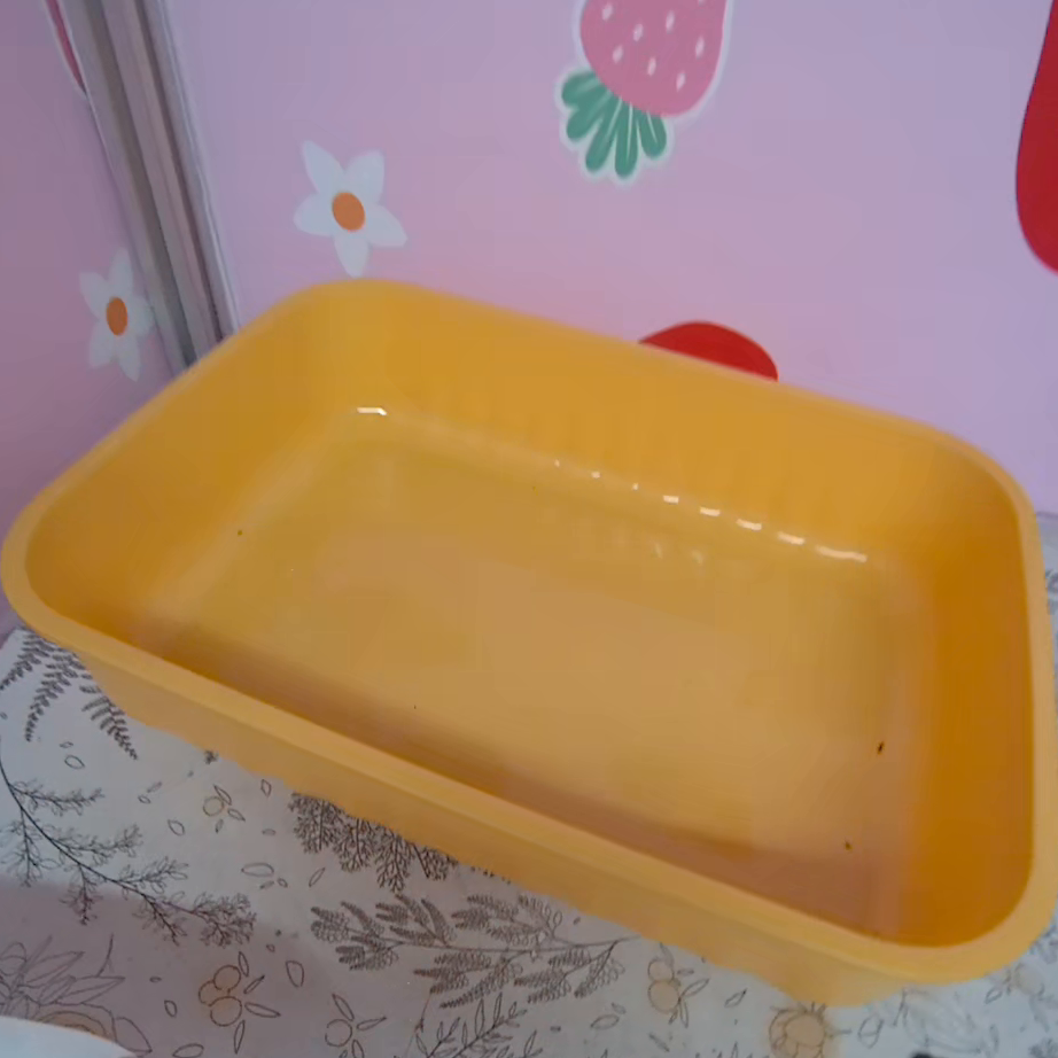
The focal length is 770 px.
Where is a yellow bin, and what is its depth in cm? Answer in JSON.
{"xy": [617, 612], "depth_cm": 34.7}
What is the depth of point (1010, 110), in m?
0.35
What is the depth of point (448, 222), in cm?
43.9
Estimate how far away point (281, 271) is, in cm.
46.8
